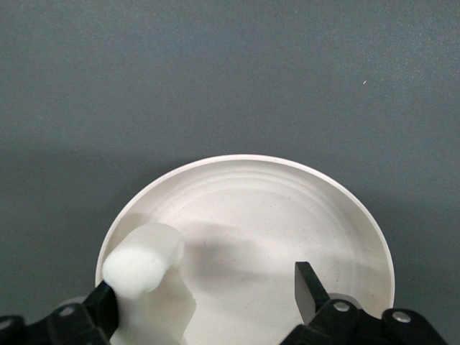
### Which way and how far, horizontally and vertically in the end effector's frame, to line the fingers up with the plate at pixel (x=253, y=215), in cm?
Right by 2.5 cm, then up by 3.1 cm.

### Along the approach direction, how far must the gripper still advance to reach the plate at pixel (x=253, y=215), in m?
0.035 m.

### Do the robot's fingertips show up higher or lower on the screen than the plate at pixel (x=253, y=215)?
Lower.

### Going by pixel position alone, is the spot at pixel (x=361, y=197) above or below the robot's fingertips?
Above.

